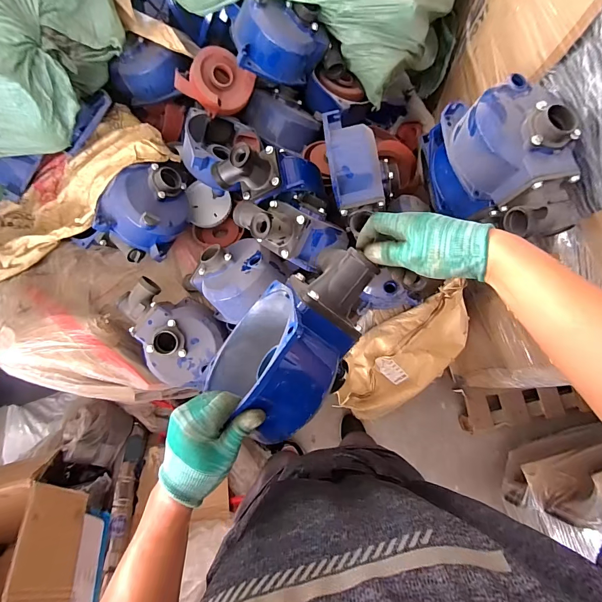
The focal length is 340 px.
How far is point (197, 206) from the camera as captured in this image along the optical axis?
0.981 meters

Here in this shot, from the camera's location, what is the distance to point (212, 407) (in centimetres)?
37.5

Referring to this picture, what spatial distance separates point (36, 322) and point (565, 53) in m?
1.191

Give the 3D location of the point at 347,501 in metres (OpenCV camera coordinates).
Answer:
(0.050, 0.214, 0.365)

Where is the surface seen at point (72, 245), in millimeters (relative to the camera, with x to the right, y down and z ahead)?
(-618, -150, 923)

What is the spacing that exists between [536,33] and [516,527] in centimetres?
83.4

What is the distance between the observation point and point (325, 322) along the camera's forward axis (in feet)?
1.401

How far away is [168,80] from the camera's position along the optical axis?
97.8 centimetres

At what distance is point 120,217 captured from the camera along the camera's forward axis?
0.807 meters

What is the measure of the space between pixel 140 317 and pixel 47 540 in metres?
0.511

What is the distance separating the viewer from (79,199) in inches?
36.14

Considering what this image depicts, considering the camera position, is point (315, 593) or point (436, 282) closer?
point (315, 593)

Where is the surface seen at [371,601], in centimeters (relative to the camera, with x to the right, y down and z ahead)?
(4.6, 19.9, 22.6)

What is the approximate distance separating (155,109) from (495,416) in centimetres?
168.1

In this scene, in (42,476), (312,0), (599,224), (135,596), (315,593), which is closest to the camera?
(315,593)

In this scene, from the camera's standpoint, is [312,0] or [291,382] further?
[312,0]

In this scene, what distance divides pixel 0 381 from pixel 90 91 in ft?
3.229

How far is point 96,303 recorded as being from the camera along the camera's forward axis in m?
0.884

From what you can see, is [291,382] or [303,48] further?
[303,48]

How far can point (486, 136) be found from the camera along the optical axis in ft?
1.948

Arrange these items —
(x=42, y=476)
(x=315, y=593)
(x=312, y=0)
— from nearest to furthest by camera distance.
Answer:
(x=315, y=593) < (x=312, y=0) < (x=42, y=476)

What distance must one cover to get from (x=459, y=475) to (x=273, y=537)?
4.376 feet

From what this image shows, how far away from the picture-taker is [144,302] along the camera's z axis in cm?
82.4
